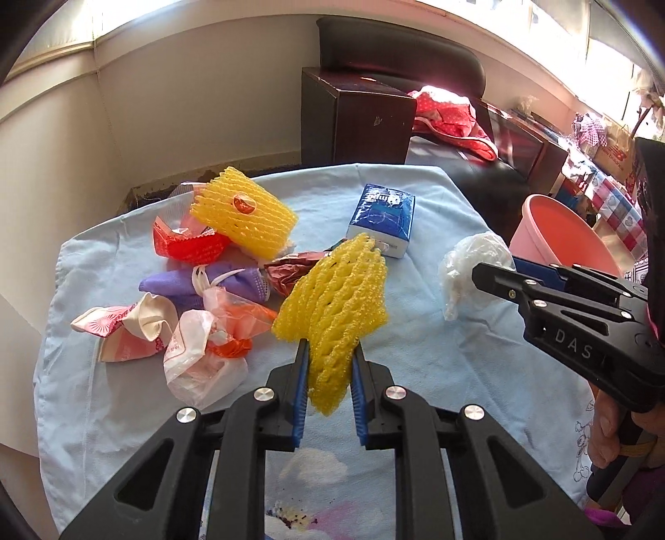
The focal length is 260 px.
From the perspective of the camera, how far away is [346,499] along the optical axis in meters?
0.108

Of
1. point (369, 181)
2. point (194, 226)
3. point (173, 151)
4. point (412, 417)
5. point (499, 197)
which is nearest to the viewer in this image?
point (412, 417)

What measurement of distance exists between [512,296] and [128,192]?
1.529 m

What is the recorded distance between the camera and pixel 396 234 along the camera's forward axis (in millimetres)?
205

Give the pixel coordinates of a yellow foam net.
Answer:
[333, 308]

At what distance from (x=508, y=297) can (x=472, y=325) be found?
0.065m

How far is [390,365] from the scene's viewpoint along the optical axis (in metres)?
0.165

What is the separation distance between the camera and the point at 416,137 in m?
0.704

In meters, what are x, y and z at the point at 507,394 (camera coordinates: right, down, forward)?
(0.134, 0.085, 0.145)

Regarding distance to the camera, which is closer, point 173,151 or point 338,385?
point 338,385

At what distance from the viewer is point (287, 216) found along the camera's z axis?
0.660 ft

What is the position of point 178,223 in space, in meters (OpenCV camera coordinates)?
(-0.161, -0.062, 0.234)

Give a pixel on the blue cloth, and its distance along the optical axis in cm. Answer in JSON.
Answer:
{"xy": [416, 332], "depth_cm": 18.0}

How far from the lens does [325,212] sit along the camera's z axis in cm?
25.4

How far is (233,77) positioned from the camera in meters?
0.786

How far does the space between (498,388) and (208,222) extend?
0.248 m

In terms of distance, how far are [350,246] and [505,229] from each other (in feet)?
3.097

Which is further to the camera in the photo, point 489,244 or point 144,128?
point 144,128

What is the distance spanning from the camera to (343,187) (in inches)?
10.98
